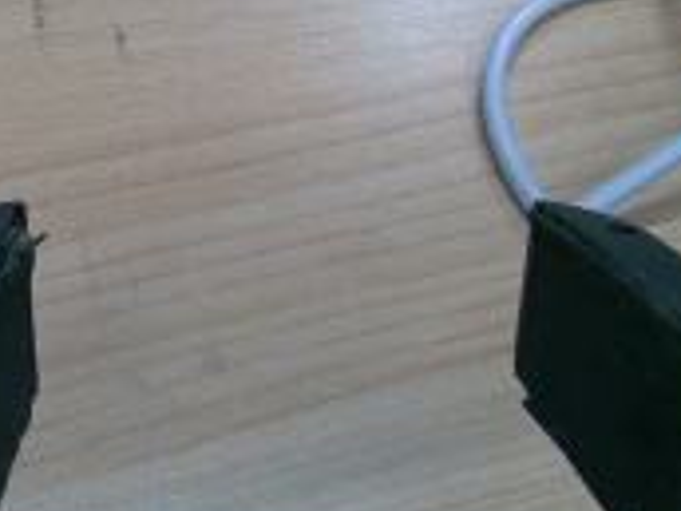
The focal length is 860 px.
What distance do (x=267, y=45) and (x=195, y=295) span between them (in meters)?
0.08

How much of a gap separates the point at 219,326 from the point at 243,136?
0.181 ft

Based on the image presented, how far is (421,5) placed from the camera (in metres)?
0.25

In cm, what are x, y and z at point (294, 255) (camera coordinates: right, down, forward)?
(-1.1, 0.0, 19.4)

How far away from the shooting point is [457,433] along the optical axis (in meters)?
0.17

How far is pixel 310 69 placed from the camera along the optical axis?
0.23 metres

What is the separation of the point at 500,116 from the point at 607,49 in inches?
2.01

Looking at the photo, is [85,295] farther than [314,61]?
No

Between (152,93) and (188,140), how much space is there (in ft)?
0.06

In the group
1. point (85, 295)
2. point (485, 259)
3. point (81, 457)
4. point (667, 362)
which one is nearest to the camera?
point (667, 362)

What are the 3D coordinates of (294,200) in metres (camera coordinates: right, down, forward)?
(-0.011, -0.013, 0.203)

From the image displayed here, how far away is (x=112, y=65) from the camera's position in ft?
0.72

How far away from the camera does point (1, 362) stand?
0.08 meters

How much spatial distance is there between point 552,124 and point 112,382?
130mm

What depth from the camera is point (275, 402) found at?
6.78 inches

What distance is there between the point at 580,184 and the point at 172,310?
105mm

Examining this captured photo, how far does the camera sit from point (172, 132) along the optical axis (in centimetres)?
21.0

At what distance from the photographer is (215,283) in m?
0.19

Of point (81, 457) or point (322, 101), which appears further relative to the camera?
point (322, 101)

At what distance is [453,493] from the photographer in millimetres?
168

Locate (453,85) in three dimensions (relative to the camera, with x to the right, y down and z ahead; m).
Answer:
(0.029, -0.045, 0.235)

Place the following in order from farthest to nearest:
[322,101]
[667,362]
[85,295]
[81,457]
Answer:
[322,101], [85,295], [81,457], [667,362]

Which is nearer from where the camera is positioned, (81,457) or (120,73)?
(81,457)
